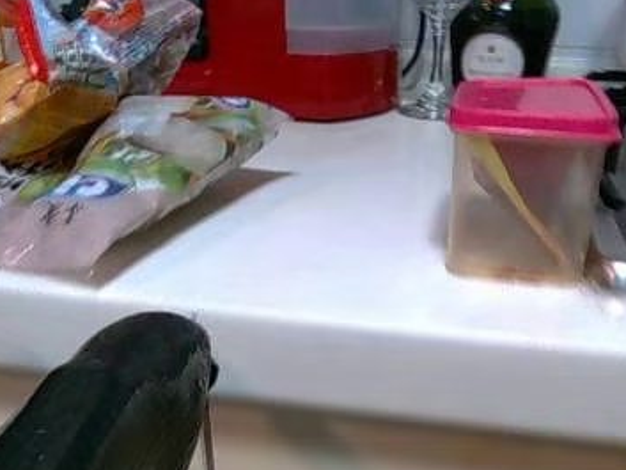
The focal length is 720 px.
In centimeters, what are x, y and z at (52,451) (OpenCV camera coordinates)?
(-2.3, 1.9, 6.6)

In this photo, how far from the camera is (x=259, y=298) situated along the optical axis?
0.876 ft

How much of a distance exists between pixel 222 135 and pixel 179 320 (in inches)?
10.58

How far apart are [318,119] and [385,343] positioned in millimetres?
380

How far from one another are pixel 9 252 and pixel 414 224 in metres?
0.175

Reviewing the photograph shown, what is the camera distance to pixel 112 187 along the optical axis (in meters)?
0.300

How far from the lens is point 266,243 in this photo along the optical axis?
1.049 ft

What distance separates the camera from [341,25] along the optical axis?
0.587m

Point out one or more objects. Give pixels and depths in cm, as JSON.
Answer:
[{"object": "pink lid", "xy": [534, 107], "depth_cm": 27.2}]

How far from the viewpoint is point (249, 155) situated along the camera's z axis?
383 millimetres

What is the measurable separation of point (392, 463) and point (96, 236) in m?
0.145

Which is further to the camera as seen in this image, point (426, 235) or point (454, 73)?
point (454, 73)

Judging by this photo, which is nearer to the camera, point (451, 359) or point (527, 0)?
point (451, 359)

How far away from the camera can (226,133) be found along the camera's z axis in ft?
1.190

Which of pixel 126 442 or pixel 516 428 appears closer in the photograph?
pixel 126 442

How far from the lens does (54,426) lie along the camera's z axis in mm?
69

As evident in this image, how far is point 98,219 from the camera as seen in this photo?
290 millimetres

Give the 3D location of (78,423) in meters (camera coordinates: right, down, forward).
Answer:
(-0.022, 0.018, 0.069)
